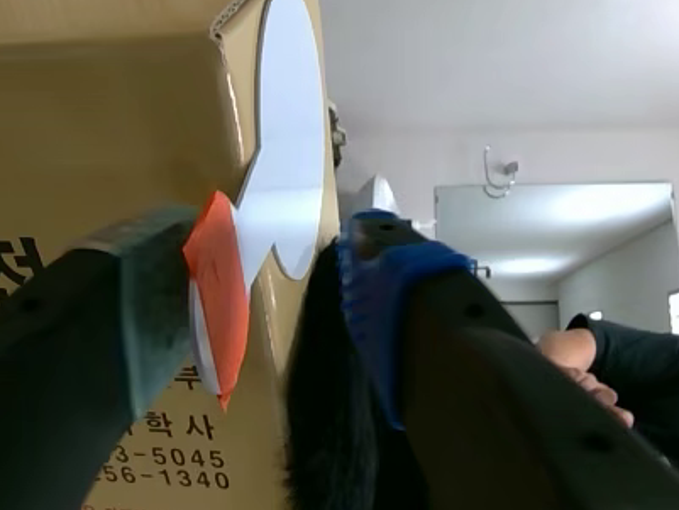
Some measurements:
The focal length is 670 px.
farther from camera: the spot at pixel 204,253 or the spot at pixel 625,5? spot at pixel 625,5
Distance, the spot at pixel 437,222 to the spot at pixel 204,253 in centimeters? 260
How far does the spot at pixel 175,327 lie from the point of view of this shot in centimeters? 10
